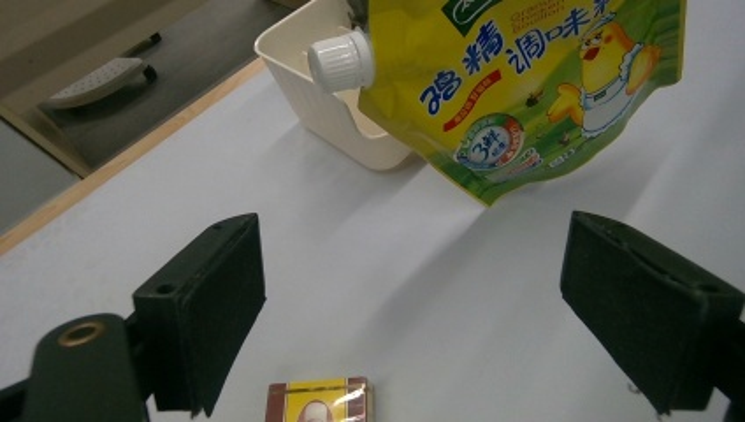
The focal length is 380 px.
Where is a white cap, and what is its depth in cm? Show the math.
Pixel: (341, 60)
Edges: (311, 73), (371, 53)
Size in the image = sqrt((371 - 311)**2 + (73 - 53)**2) = 63 px
Actual size ~ 2.4 cm
Depth = focal length * actual size / size in the image = 380 * 2.4 / 63 = 14.5 cm
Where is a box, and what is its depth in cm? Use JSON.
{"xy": [318, 401], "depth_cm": 21.2}
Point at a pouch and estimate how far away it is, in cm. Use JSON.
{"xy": [529, 80], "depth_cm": 18.0}
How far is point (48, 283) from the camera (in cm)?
33.0
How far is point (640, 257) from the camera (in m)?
0.064
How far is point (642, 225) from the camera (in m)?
0.258
